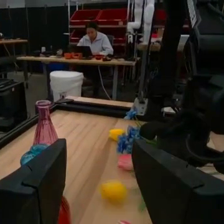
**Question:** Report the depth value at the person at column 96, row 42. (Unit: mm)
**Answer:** around 3044 millimeters

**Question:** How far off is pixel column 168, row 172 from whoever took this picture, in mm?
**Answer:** around 73 millimeters

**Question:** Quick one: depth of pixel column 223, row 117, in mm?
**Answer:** around 278 millimeters

